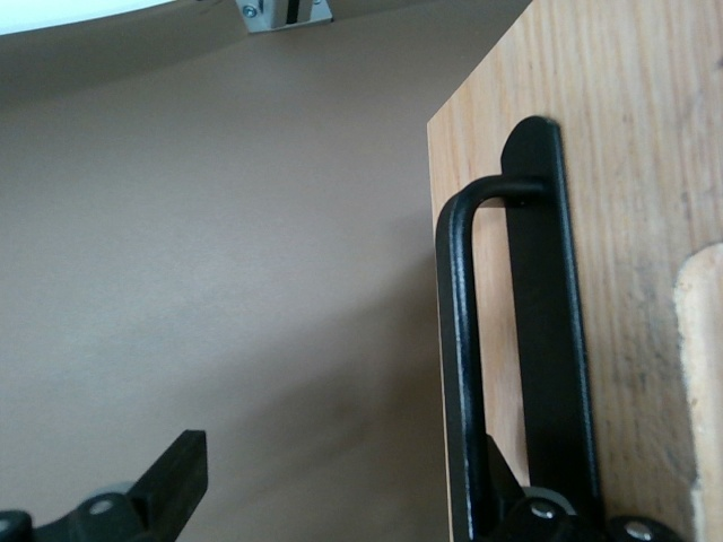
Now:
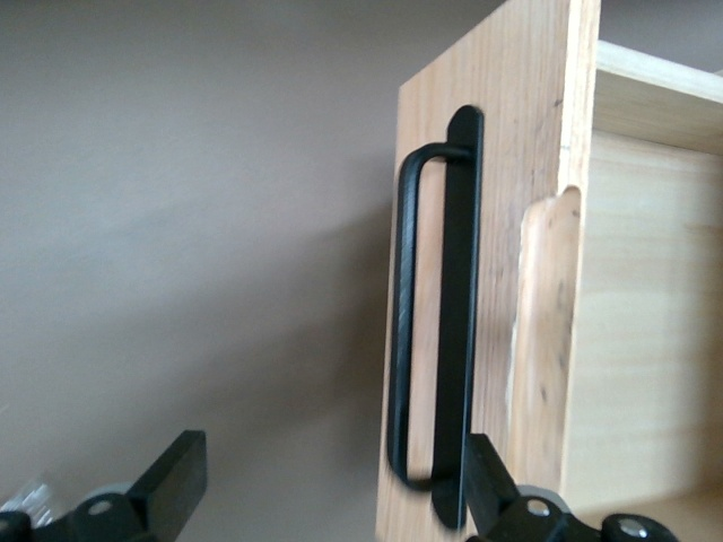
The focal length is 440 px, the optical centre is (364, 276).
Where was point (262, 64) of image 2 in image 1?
[243, 141]
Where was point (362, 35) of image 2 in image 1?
[355, 94]
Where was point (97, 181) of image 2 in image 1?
[60, 295]
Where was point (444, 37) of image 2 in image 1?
[453, 82]
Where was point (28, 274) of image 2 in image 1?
out of view
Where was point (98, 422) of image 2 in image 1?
out of view
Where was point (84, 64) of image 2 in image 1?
[45, 170]
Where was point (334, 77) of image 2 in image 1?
[328, 143]
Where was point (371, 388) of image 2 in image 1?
[412, 518]
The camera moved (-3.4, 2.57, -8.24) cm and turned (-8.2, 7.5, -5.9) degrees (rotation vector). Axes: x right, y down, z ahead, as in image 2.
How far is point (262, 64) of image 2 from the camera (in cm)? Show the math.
Same point in image 1: (243, 141)
Lens distortion: small
With the camera's turn undone = (243, 141) rotated by (8.2, -7.5, 5.9) degrees = (189, 44)
Disparity in x = 189 - 262 = -73 px
Pixels from centre = 189 - 364 = -175 px
Depth = (focal length * move right - pixels from centre * move ahead) / disparity = (440 * (-3.4) - (-175) * (-8.24)) / (-73) = (-1496 - 1442) / (-73) = -2938 / (-73) = 40.2 cm
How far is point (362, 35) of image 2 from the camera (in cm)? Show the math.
Same point in image 1: (355, 94)
Lens distortion: small
With the camera's turn undone = (355, 94) rotated by (8.2, -7.5, 5.9) degrees = (318, 10)
Disparity in x = 318 - 362 = -44 px
Pixels from centre = 318 - 364 = -46 px
Depth = (focal length * move right - pixels from centre * move ahead) / disparity = (440 * (-3.4) - (-46) * (-8.24)) / (-44) = (-1496 - 379.04) / (-44) = -1875.04 / (-44) = 42.6 cm
